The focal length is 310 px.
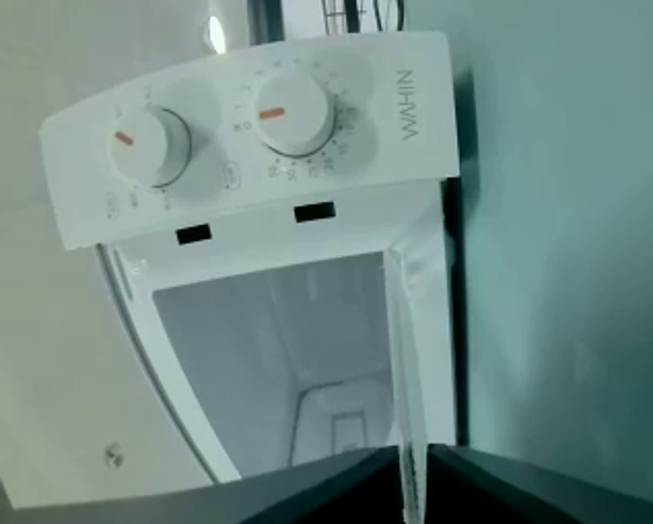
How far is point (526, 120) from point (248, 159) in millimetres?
124

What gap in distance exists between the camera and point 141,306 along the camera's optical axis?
20.6 centimetres

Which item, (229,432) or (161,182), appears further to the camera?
(229,432)

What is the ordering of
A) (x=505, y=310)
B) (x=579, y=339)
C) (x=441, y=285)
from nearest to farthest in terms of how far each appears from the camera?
(x=579, y=339), (x=505, y=310), (x=441, y=285)

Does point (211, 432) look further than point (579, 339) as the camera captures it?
Yes

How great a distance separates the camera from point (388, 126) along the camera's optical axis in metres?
0.14

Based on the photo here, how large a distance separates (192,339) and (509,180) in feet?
0.79

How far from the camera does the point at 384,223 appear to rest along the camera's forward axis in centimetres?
18.0

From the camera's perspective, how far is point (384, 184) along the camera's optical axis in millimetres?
153

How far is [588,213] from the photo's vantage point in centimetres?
7.2

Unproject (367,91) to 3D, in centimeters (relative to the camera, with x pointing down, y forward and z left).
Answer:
(-8.1, 14.1, -1.6)

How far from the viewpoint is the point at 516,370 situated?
0.13 m

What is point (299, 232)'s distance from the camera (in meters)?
0.19

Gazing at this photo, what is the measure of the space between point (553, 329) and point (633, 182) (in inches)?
2.63

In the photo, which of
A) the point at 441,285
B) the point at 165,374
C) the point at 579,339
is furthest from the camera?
the point at 165,374

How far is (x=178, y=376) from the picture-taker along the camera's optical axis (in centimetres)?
22.0

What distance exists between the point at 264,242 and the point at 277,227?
12 millimetres

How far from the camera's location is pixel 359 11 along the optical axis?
0.58 m

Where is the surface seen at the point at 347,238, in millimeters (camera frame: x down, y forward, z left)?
(-14, 187, -12)

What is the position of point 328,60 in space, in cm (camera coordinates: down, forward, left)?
(-9.4, 13.9, 0.3)

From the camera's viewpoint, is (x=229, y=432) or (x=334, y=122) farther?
(x=229, y=432)

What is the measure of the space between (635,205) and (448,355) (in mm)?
172

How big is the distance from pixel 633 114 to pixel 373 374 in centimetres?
50.5
